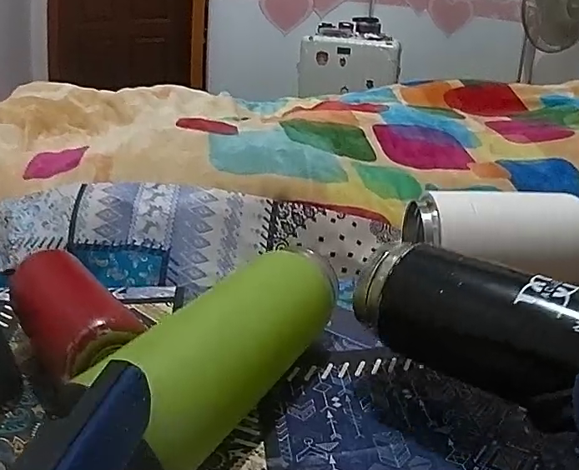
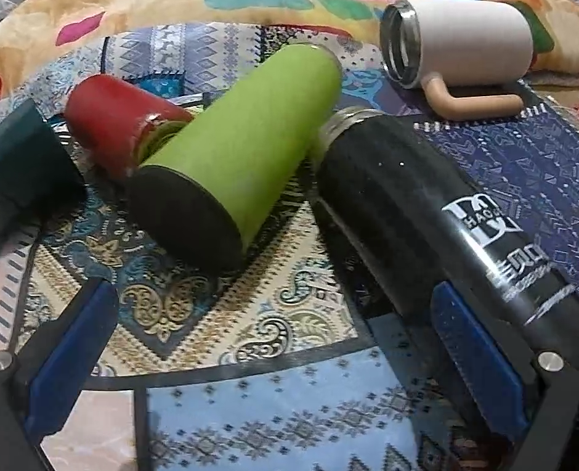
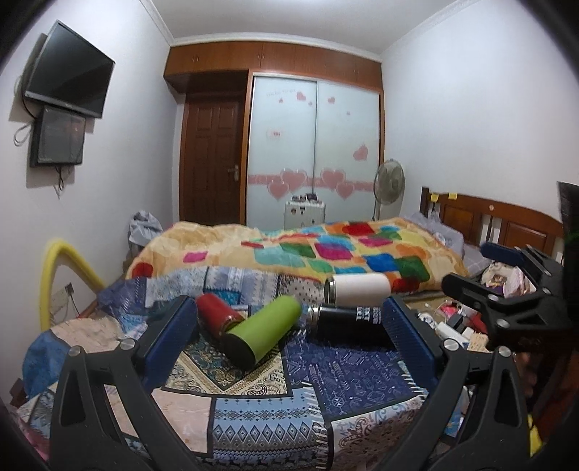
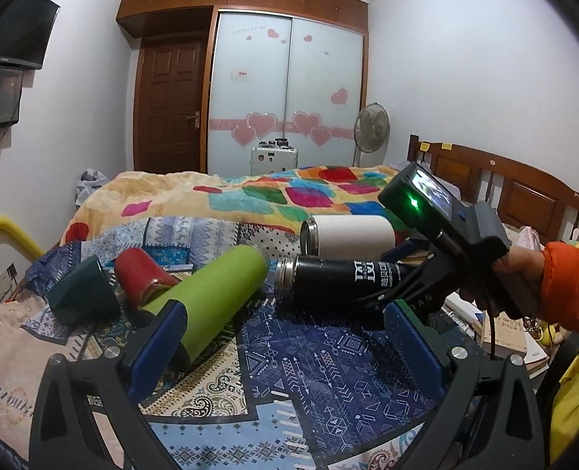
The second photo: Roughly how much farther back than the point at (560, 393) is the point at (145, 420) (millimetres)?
About 82 mm
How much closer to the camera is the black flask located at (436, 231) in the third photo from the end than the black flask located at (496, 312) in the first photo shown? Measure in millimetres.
81 mm
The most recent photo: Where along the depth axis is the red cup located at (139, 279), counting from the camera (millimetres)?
About 217 mm
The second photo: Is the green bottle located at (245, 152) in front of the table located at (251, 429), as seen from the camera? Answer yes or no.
No
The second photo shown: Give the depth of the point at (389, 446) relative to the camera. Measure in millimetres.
About 131 mm
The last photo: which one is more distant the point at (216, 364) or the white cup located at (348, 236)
The white cup located at (348, 236)
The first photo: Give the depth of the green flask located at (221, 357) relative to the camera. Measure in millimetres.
About 232 mm
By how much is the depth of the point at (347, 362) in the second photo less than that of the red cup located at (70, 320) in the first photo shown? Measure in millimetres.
90 mm
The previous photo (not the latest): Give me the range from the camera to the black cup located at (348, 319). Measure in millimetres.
About 350 mm
